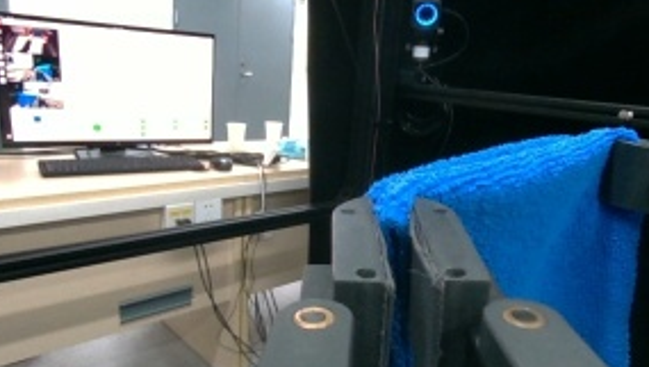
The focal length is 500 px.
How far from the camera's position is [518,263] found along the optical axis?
0.165 m

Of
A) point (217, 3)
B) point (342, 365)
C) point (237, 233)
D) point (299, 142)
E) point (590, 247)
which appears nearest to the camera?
point (342, 365)

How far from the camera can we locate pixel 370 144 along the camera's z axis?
1.319m

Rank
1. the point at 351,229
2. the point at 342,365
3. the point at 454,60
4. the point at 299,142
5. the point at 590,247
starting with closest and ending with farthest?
the point at 342,365
the point at 351,229
the point at 590,247
the point at 454,60
the point at 299,142

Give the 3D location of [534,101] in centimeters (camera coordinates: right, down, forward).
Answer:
(45.4, -17.7, 106.5)

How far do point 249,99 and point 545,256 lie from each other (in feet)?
16.342

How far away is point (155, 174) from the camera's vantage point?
1432 mm

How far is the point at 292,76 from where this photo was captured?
527.6cm

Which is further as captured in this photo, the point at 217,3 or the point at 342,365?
the point at 217,3

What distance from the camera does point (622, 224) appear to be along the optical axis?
0.191 metres

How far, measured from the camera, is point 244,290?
1597 millimetres

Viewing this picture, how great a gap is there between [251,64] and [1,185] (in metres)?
3.919

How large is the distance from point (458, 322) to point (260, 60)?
511.0 centimetres

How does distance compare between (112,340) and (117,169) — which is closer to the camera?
(117,169)

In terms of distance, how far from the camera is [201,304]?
1518 mm

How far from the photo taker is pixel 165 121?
5.340 ft

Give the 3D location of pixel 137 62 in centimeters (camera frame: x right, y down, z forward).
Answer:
(-56.7, -36.6, 154.3)

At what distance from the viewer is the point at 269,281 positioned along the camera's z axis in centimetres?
166.2

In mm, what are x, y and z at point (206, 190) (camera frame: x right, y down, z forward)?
(-335, 21, 1415)

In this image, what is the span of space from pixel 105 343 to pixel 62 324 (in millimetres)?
678

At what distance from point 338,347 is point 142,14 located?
13.515 feet

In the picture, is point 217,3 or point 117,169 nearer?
point 117,169

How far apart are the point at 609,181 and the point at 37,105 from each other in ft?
5.142
